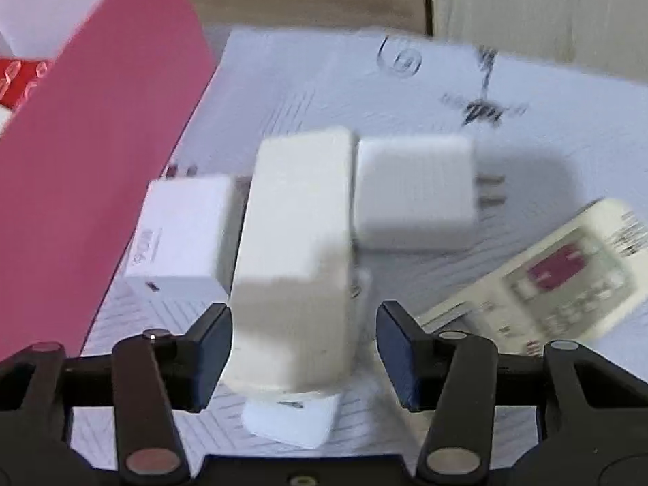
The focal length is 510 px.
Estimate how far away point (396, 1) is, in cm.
63.8
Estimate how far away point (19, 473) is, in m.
0.049
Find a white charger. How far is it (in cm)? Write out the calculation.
Pixel: (416, 191)
Edges: (353, 193), (477, 193)
Size in the image = 477 - 353 = 124 px
Actual size ~ 5.5 cm
Distance = focal length * actual size / size in the image = 510 * 5.5 / 124 = 22.6 cm
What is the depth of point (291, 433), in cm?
19.6
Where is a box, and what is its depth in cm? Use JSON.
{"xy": [19, 268], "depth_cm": 19.3}
